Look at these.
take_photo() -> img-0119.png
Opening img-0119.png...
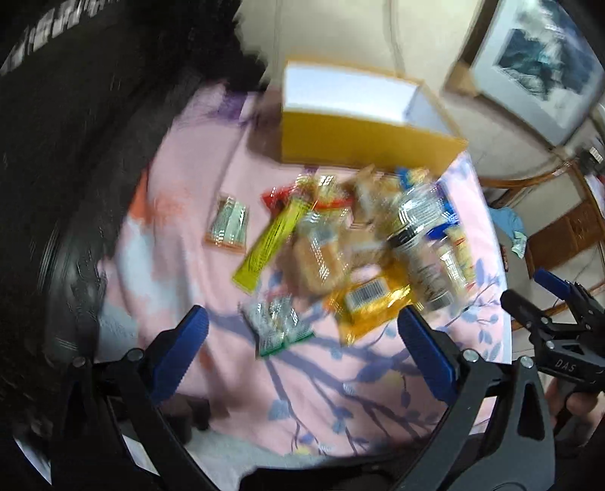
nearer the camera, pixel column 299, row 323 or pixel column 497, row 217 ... pixel column 299, row 323
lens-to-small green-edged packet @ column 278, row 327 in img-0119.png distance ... 26.3 centimetres
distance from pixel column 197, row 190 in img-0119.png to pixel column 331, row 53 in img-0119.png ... 46.9 centimetres
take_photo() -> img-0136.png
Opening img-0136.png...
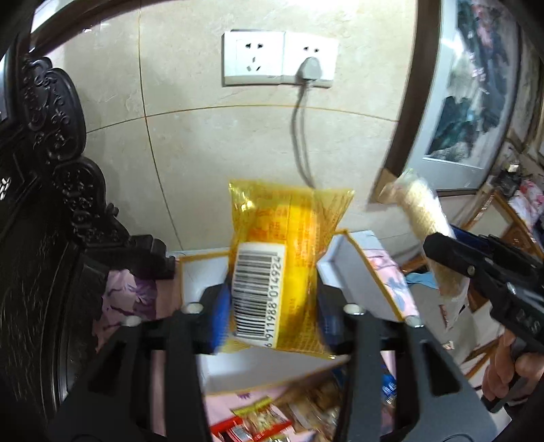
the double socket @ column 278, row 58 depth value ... 24.2 centimetres
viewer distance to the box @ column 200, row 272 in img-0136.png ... 36.3 centimetres
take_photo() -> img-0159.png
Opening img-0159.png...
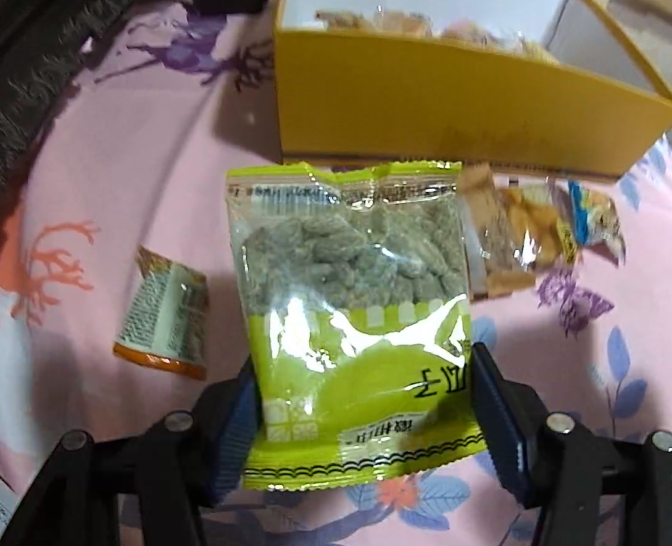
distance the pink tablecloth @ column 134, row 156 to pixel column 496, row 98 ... 29.0 centimetres
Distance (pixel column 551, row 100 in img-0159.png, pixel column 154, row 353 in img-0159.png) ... 30.4 centimetres
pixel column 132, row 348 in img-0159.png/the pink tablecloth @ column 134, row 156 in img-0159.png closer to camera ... pixel column 132, row 348 in img-0159.png
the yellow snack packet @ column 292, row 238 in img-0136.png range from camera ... 10.0 centimetres
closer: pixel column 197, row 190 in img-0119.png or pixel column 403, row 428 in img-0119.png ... pixel column 403, row 428 in img-0119.png
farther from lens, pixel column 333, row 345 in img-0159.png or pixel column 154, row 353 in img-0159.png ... pixel column 154, row 353 in img-0159.png
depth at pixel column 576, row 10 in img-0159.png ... 29.3 centimetres
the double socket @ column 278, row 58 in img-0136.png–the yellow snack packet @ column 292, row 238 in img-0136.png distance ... 28.0 centimetres
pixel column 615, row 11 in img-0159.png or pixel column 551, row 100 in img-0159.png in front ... pixel column 551, row 100 in img-0159.png
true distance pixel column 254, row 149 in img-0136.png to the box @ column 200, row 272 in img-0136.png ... 24.3 centimetres
